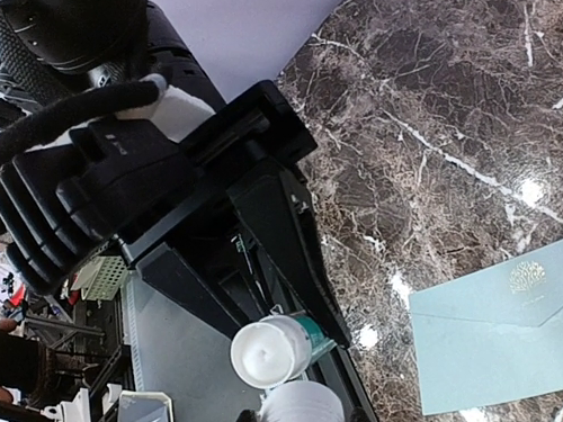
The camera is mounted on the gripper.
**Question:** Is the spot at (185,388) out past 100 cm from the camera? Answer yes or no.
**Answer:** No

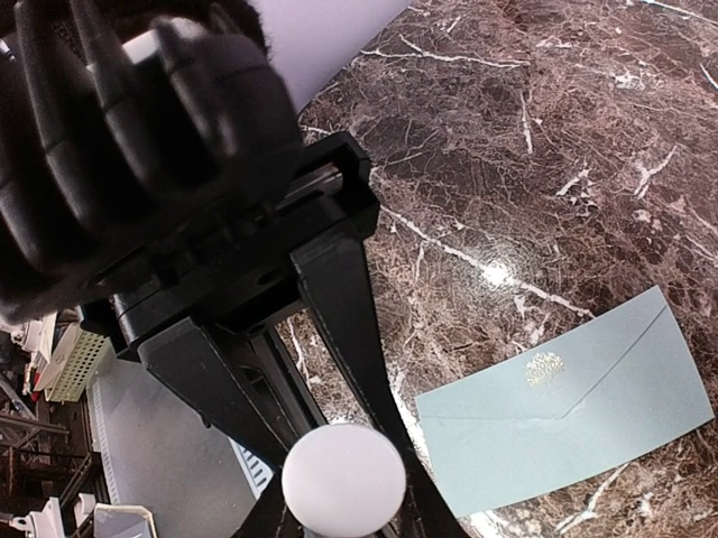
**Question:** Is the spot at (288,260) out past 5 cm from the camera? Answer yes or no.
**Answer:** Yes

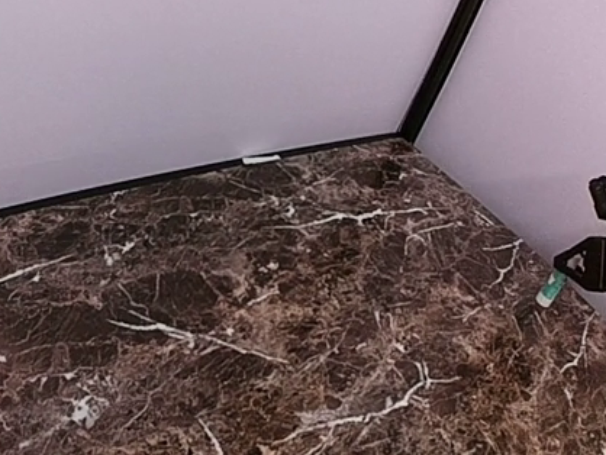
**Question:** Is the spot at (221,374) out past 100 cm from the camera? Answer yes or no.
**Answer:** No

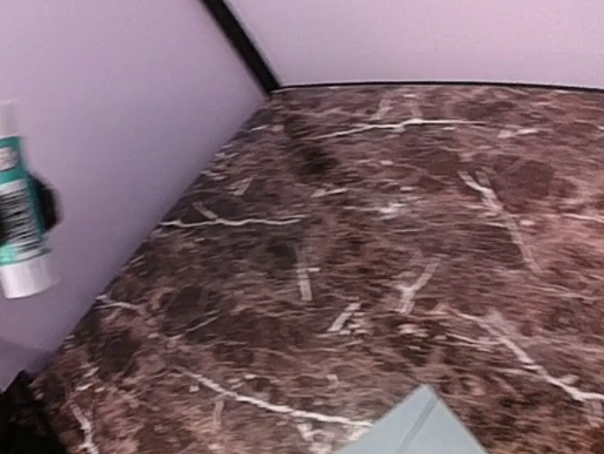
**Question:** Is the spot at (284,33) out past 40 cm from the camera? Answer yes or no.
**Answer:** Yes

